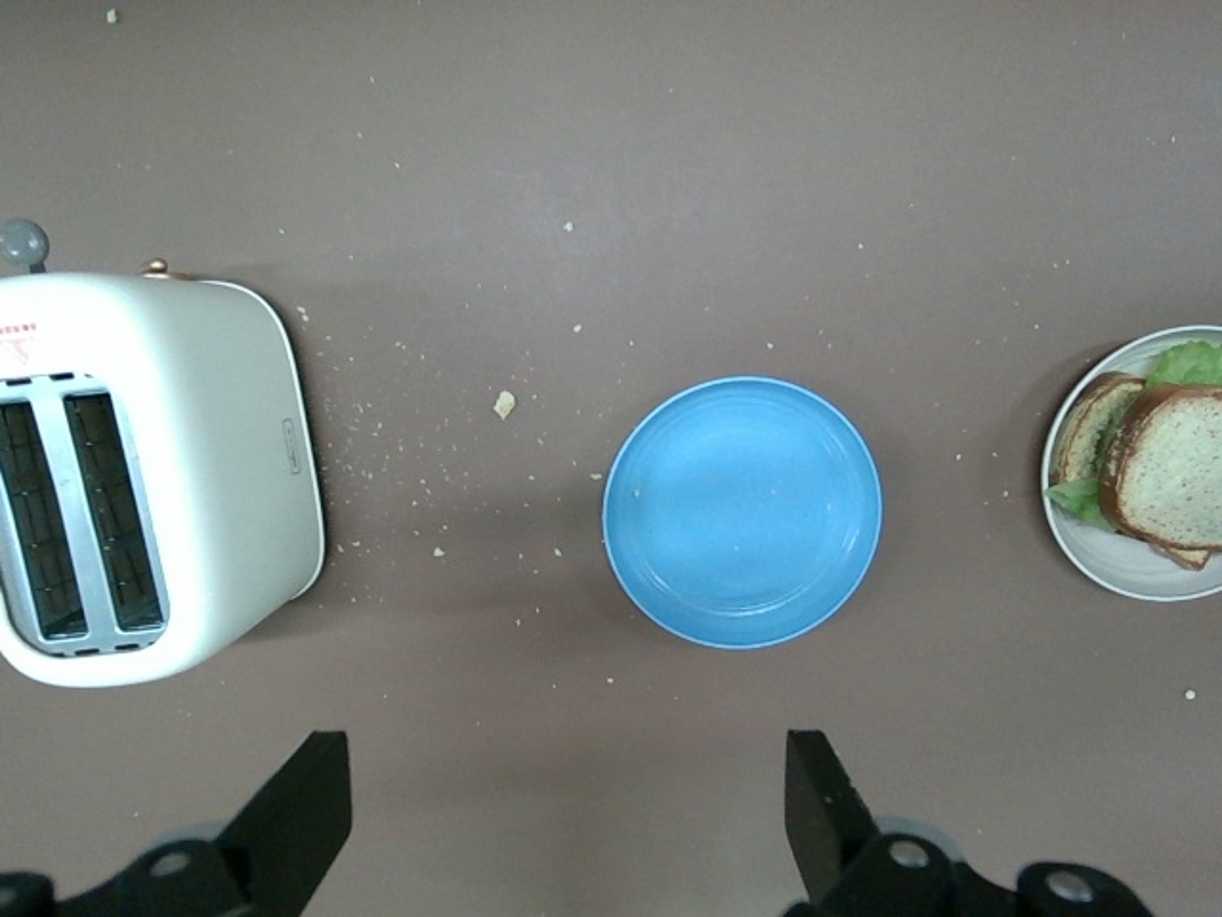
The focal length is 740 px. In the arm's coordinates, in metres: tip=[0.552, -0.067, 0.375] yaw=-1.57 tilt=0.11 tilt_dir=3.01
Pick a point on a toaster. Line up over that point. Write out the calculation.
Toaster: pixel (153, 478)
Where the gripper would land: (610, 446)
Gap right in the image ≈ -0.232 m
Gap up in the image ≈ 0.017 m, ignoring height (the point only appears below the landing spot because of the viewpoint)
Image right, in the arm's axes = (cos(yaw), sin(yaw)) = (cos(-1.57), sin(-1.57)) = (0.001, -1.000)
Image up, in the arm's axes = (-sin(yaw), cos(yaw)) = (1.000, 0.001)
Move = gap right × image right + gap up × image up = -0.232 × (0.001, -1.000) + 0.017 × (1.000, 0.001) = (0.017, 0.232) m
New position = tip + move = (0.552, -0.067) + (0.017, 0.232) = (0.569, 0.165) m
Distance to move = √(0.017² + 0.232²) = 0.233 m
Lined up before the move (within 0.02 m)? 0.233 ≥ 0.02, so no
